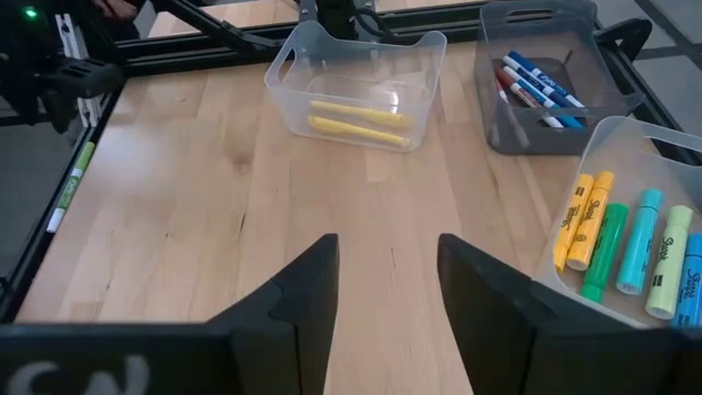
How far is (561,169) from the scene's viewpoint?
15.96 inches

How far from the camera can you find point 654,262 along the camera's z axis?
334 millimetres

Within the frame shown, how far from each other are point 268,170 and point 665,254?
41.4cm

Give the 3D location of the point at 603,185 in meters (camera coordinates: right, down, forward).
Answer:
(0.261, -0.010, 0.366)

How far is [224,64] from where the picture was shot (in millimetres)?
562

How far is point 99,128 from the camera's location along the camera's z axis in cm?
51.3

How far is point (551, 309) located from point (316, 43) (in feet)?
1.68

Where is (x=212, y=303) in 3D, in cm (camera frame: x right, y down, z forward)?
(-13.8, 10.7, 35.4)

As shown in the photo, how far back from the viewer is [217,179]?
44.1 centimetres

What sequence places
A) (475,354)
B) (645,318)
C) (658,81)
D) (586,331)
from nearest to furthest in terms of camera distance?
(586,331)
(475,354)
(645,318)
(658,81)

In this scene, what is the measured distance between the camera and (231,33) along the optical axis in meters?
0.52

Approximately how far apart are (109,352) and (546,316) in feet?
0.21

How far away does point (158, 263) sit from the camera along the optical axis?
0.38 metres

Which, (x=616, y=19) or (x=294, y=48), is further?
(x=616, y=19)

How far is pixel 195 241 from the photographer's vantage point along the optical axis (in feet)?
1.29

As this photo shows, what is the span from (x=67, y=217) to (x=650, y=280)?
0.63 meters

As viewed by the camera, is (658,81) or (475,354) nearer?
(475,354)

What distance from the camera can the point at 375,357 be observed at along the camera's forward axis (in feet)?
1.03

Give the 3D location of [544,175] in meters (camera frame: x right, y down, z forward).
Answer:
(0.219, -0.024, 0.403)

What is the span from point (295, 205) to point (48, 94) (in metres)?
0.28

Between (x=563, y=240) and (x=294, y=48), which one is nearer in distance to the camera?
(x=563, y=240)

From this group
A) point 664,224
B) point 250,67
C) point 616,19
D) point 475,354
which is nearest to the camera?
point 475,354

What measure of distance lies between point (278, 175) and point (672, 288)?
15.81 inches
